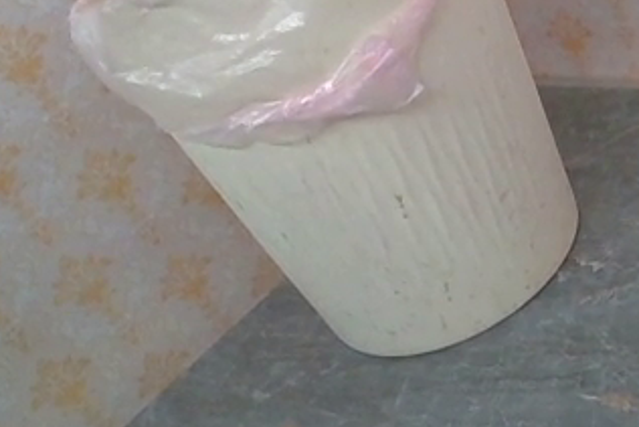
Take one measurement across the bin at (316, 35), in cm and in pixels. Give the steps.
Physical size ≈ 21.7 cm
Edges: (204, 175), (517, 39)
Size in the image = √((517 − 204)² + (175 − 39)²) = 341 px
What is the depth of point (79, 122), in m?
0.675
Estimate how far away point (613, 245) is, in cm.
55.9
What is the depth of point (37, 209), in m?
0.663
